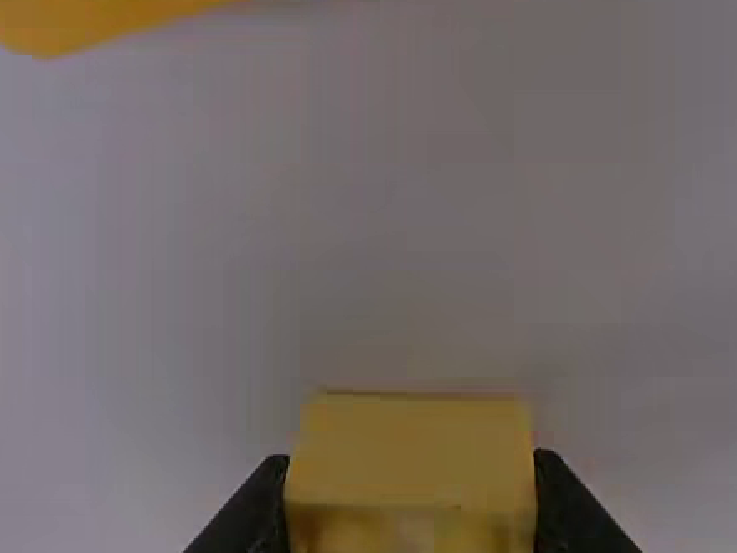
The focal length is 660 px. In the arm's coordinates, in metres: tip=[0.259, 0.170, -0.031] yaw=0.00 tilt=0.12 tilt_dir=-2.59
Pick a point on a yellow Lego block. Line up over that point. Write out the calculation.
Yellow Lego block: at (409, 490)
Where the gripper would land: (413, 491)
Error right in the image ≈ 0.000 m
Error up in the image ≈ 0.013 m
Image right, in the arm's axes = (cos(yaw), sin(yaw)) = (cos(0.00), sin(0.00)) = (1.000, 0.000)
Image up, in the arm's axes = (-sin(yaw), cos(yaw)) = (0.000, 1.000)
Move = error right * image right + error up * image up = 0.000 * (1.000, 0.000) + 0.013 * (0.000, 1.000) = (0.000, 0.013) m
New position = tip + move = (0.259, 0.170) + (0.000, 0.013) = (0.259, 0.183) m
Length of the move = sqrt(0.000^2 + 0.013^2) = 0.013 m
Lined up already (within 0.02 m)? 0.013 < 0.02, so yes
